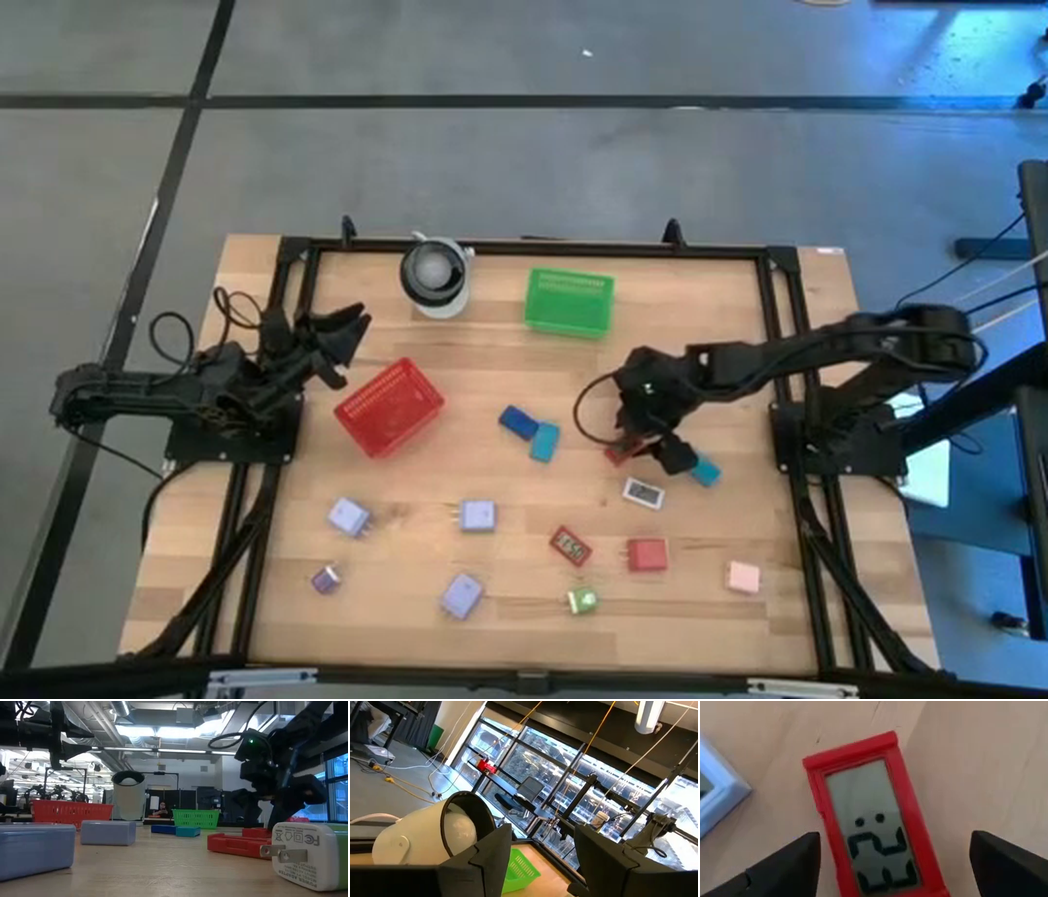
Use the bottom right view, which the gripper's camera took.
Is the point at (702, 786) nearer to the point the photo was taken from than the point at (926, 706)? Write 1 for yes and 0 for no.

1

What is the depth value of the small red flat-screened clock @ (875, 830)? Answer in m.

0.112 m, roughly.

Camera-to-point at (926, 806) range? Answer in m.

Depth: 0.124 m.

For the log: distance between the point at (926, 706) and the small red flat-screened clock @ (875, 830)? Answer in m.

roughly 0.057 m

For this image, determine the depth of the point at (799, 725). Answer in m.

About 0.130 m from the camera.

